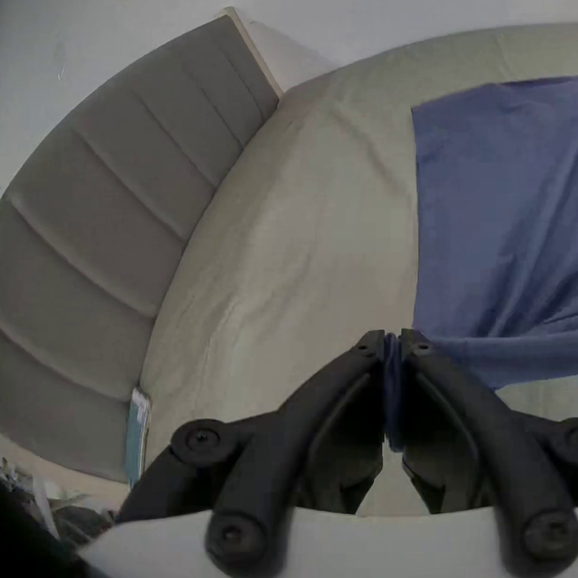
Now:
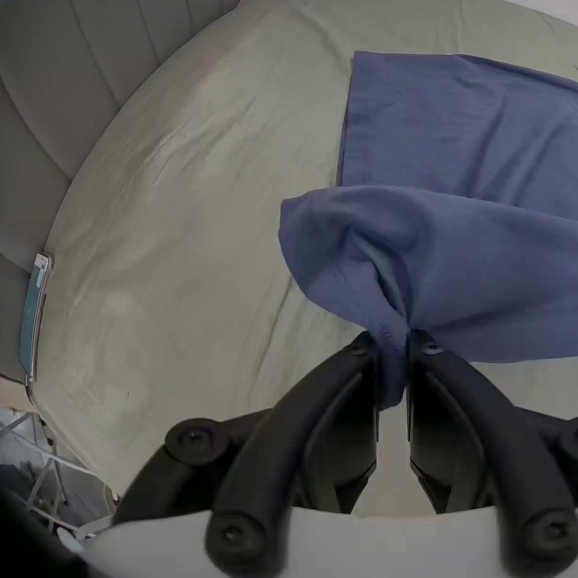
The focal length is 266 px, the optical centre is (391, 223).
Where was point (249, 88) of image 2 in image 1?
[306, 224]
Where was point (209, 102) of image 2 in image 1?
[271, 244]
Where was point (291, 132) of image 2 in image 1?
[357, 288]
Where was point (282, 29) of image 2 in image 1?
[325, 133]
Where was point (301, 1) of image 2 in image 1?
[338, 86]
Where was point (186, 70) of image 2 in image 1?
[244, 196]
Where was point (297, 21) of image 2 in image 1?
[338, 118]
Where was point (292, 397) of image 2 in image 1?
on the gripper
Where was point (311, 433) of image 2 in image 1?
on the gripper
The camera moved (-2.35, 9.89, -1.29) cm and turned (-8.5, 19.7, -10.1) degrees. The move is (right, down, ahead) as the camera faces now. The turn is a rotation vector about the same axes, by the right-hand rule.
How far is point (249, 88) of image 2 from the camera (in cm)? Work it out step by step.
In image 1: (306, 224)
Lens distortion: too large to triangulate
Depth by eye: about 27.2 cm
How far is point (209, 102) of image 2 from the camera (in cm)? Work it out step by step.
In image 1: (271, 244)
Lens distortion: too large to triangulate
Depth by eye: about 26.0 cm
